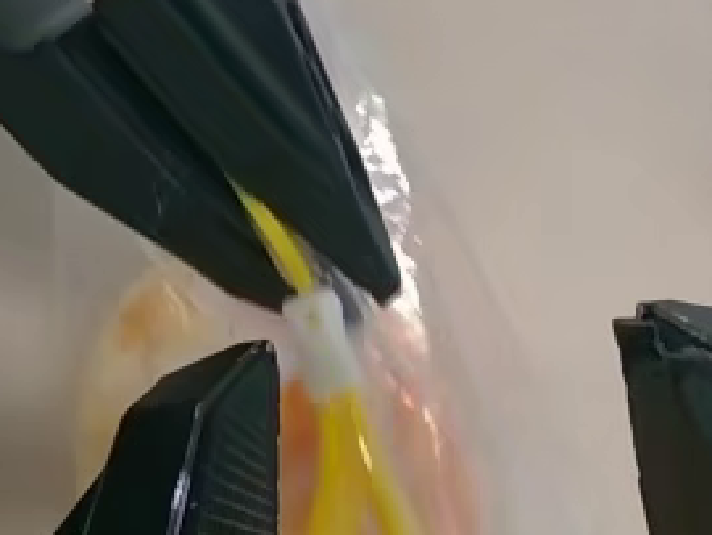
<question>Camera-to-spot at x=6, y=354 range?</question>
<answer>17.3cm</answer>
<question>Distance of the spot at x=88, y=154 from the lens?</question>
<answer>11.9cm</answer>
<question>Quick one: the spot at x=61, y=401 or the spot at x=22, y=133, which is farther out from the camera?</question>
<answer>the spot at x=61, y=401</answer>
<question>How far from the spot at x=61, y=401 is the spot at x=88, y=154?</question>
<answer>6.9cm</answer>
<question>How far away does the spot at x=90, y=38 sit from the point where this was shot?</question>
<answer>11.6cm</answer>
